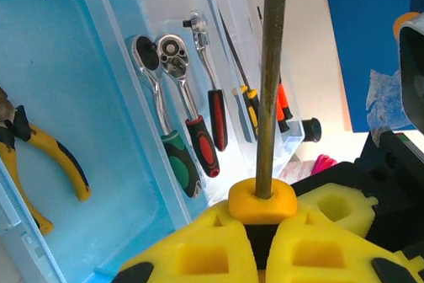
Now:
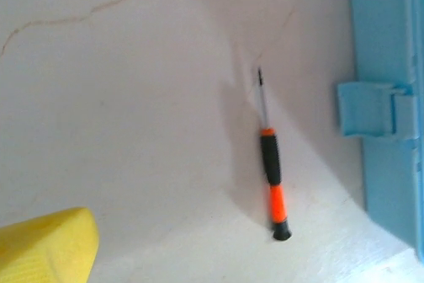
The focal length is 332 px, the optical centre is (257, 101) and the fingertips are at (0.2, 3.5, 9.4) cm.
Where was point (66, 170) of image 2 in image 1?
out of view
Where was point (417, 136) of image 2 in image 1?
[17, 222]
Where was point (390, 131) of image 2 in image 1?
out of view
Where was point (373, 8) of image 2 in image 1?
out of view
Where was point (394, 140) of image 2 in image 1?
[5, 230]
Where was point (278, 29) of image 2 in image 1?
out of view
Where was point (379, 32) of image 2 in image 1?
out of view
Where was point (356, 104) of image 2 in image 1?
out of view
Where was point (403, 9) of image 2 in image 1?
out of view
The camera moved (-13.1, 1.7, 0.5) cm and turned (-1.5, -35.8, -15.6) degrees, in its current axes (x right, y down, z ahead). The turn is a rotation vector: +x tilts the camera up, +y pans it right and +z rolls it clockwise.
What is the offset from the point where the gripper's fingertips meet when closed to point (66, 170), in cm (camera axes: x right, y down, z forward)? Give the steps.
Match in image 1: out of view, so can't triangulate
Depth ≈ 21.2 cm
Right of the camera = (x - centre x) · depth / focal length = (66 - 257) · 21.2 / 332 = -12.2 cm
Down from the camera = (y - centre y) · depth / focal length = (170 - 101) · 21.2 / 332 = 4.4 cm
From the fingertips = (right, down, depth) - fingertips = (-12.2, 4.4, 21.2) - (0.2, 3.5, 9.4) = (-12.4, 0.9, 11.8) cm
Between the fingers? no
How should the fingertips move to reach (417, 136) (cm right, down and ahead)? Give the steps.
Match in image 1: (17, 222)
Lens distortion: small
Without the rotation = (17, 222) rotated by (1.5, 35.8, 15.6) degrees = (239, 159)
Disparity in x = 239 - 417 = -178 px
Pixels from centre = 239 - 257 = -18 px
Depth = (focal length · move right - pixels from centre · move ahead) / disparity = (332 · (-13.1) - (-18) · 0.5) / (-178) = (-4349.2 - (-9)) / (-178) = -4340.2 / (-178) = 24.4 cm
Right of the camera = (x - centre x) · depth / focal length = (417 - 257) · 24.4 / 332 = 11.8 cm
Down from the camera = (y - centre y) · depth / focal length = (136 - 101) · 24.4 / 332 = 2.6 cm
From the fingertips = (right, down, depth) - fingertips = (11.8, 2.6, 24.4) - (0.2, 3.5, 9.4) = (11.6, -0.9, 15.0) cm
Between the fingers? no
